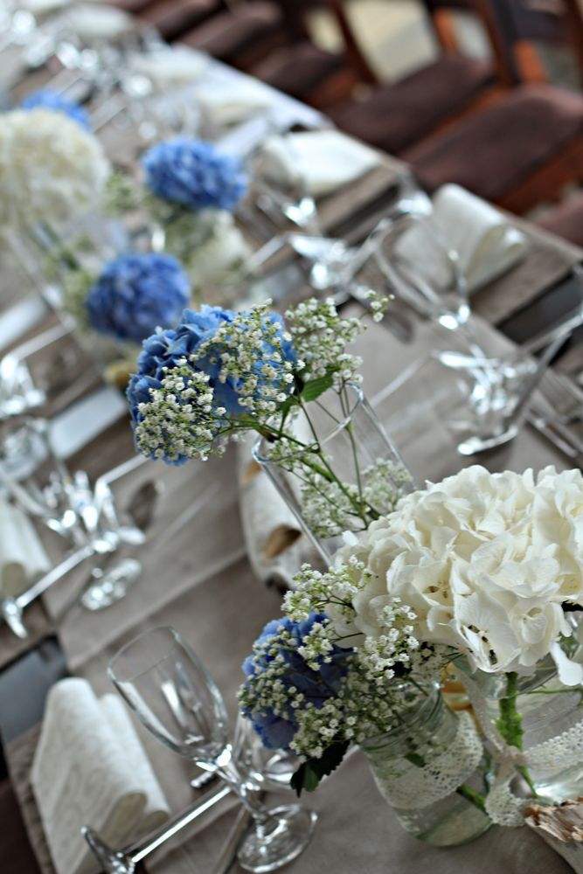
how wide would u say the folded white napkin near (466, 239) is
0.4 ft or so.
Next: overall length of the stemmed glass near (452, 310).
Around 0.6 ft, longest side.
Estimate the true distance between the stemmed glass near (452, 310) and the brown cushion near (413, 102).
That's roughly 3.9 ft.
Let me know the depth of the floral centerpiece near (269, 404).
3.4 ft or so.
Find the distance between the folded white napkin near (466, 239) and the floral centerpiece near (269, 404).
Best guess: 2.0 ft.
